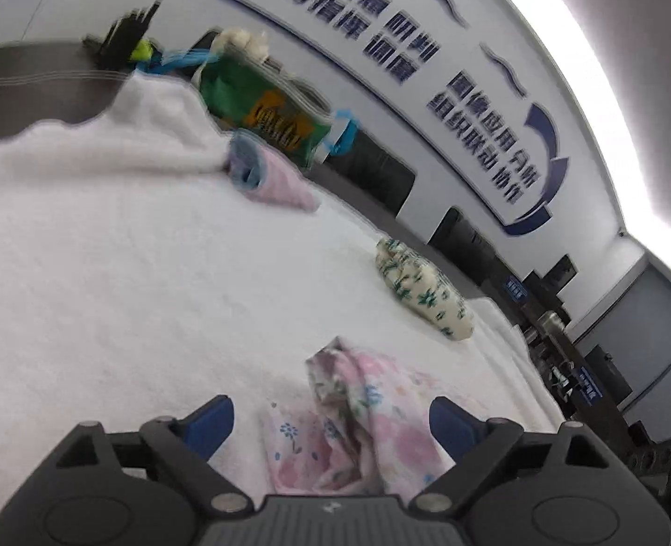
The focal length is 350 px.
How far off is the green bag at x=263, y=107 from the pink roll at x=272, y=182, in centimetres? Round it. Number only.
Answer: 28
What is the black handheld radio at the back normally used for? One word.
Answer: Communication
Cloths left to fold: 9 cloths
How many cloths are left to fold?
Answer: 9 cloths
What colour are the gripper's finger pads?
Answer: Dark blue
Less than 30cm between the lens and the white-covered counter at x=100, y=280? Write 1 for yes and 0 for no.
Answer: 1
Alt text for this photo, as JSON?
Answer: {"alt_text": "A robot gripper over a white-covered table with rolled and crumpled patterned cloths and a green bag"}
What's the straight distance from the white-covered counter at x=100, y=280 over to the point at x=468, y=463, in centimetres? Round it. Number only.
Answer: 19
